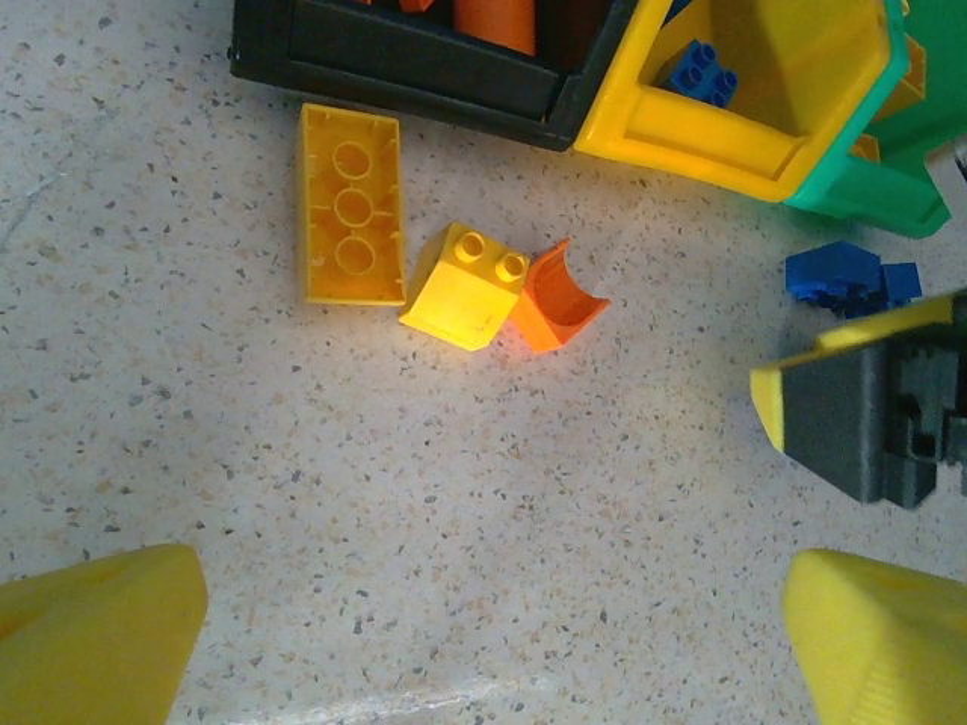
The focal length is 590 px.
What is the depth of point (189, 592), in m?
0.090
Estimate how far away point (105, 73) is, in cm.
18.1
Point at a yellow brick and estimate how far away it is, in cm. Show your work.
Location: (469, 280)
Opposite edges: (439, 337), (489, 237)
Apparent size = sqrt((489 - 439)**2 + (337 - 237)**2) = 112 px
Physical size ~ 3.9 cm
Distance from the camera = focal length * physical size / apparent size = 590 * 3.9 / 112 = 20.5 cm
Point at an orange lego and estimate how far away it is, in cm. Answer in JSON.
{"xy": [552, 310], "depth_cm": 22.6}
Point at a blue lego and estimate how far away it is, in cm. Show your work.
Location: (692, 74)
Opposite edges: (669, 61), (738, 84)
Apparent size = sqrt((738 - 669)**2 + (84 - 61)**2) = 73 px
Physical size ~ 3.5 cm
Distance from the camera = focal length * physical size / apparent size = 590 * 3.5 / 73 = 28.3 cm
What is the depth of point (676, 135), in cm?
23.1
